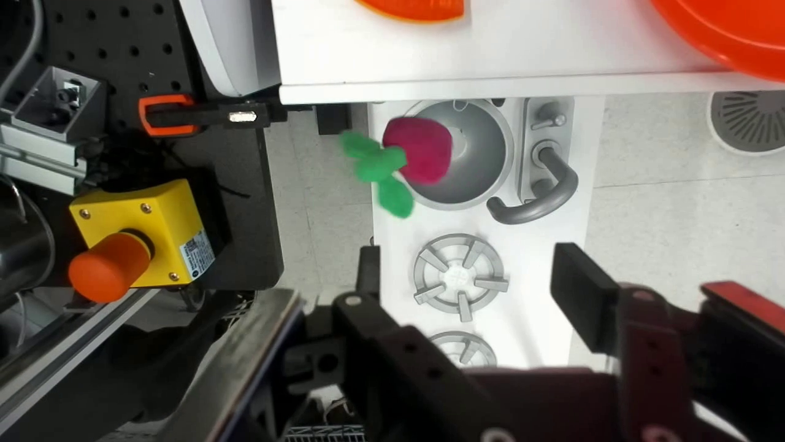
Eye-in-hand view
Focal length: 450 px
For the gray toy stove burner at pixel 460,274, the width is 136 millimetres.
